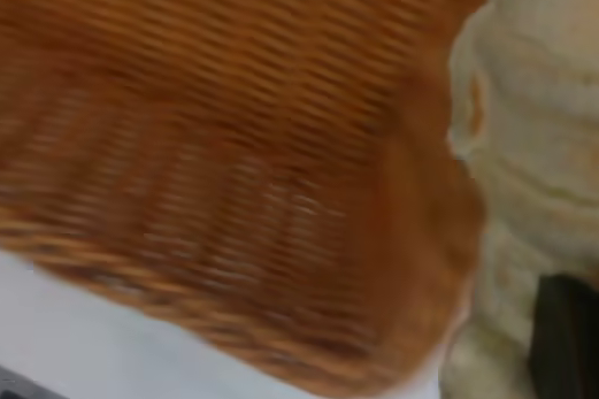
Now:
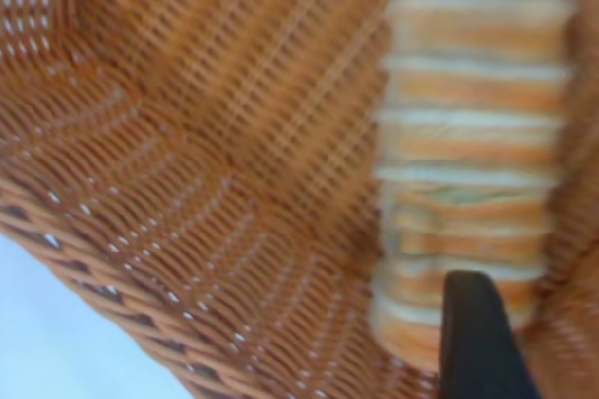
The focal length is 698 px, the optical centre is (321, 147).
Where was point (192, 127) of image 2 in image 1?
out of view
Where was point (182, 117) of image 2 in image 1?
out of view
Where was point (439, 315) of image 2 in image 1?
on the gripper
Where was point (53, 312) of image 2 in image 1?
out of view
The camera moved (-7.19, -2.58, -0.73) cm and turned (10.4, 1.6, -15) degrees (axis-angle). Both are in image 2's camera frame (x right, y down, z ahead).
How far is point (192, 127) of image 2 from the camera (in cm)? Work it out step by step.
Match in image 1: out of view, so can't triangulate
Estimated depth ~ 29.2 cm
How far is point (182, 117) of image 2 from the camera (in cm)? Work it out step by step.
Match in image 1: out of view, so can't triangulate
Estimated depth ~ 29.2 cm
